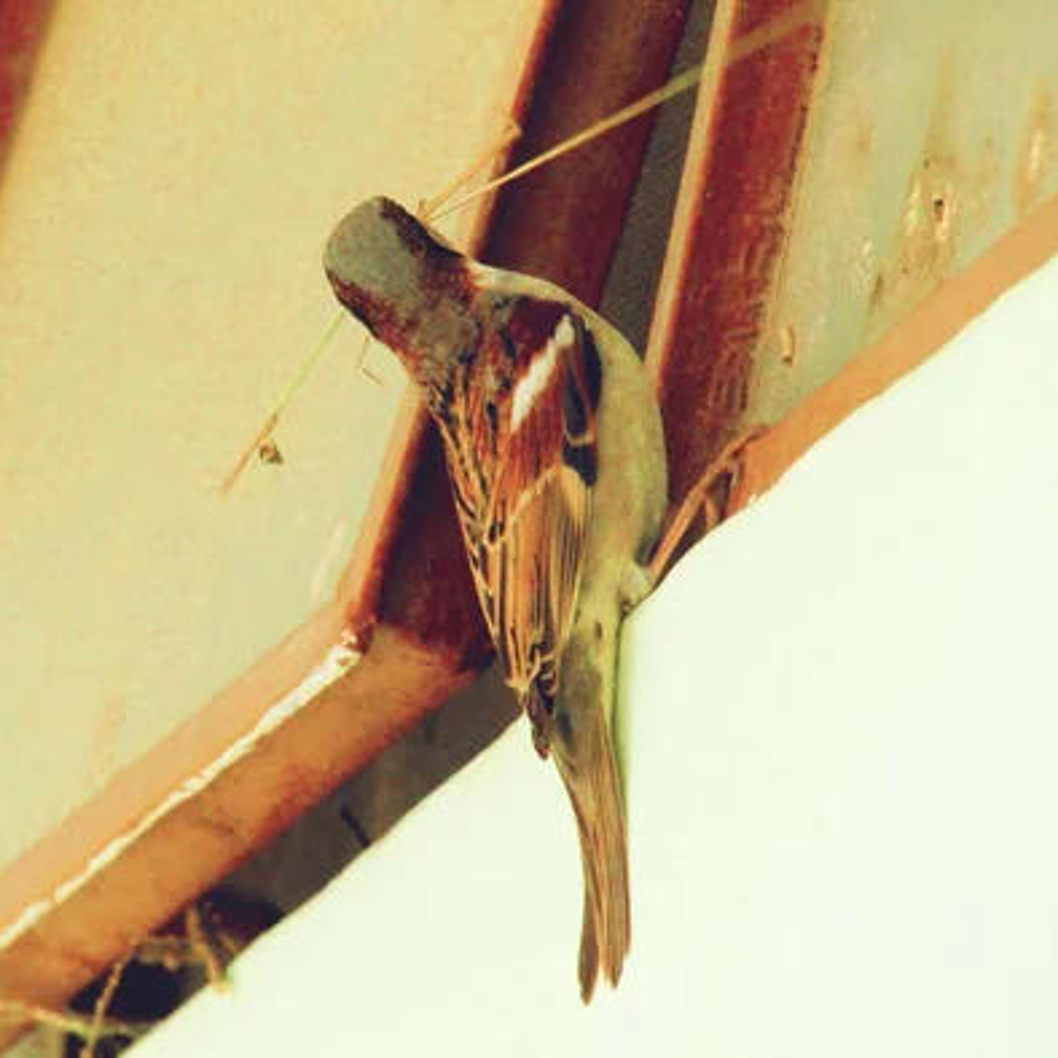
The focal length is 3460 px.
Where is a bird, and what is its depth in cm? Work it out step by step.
Location: (530, 500)
Endpoints: (390, 200), (616, 984)
Size in pixels = √((616 - 390)² + (984 - 200)²) = 816 px
Real size ≈ 13.3 cm
Distance from the camera = focal length · real size / size in pixels = 3460 · 13.3 / 816 = 56.4 cm
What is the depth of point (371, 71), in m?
0.680
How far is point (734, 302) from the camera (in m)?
0.562
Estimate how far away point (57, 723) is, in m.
0.659
